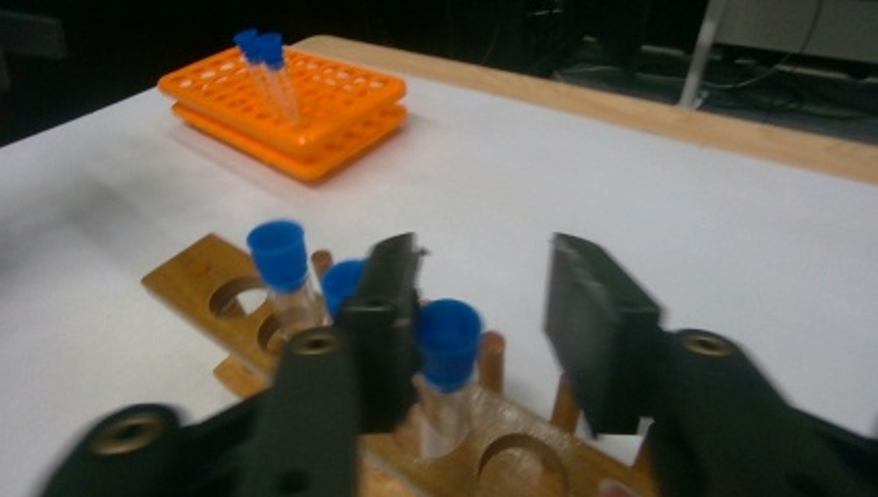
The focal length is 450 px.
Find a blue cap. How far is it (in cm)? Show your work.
Location: (450, 322)
Edges: (439, 391), (454, 301)
Apparent span = √((454 - 439)² + (391 - 301)²) = 91 px
True span ≈ 1.8 cm
Distance = focal length × true span / apparent span = 450 × 1.8 / 91 = 8.9 cm
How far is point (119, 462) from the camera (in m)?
0.052
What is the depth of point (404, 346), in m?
0.077
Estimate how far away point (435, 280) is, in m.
0.284
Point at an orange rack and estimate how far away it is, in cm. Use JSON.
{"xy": [353, 108], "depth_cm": 36.5}
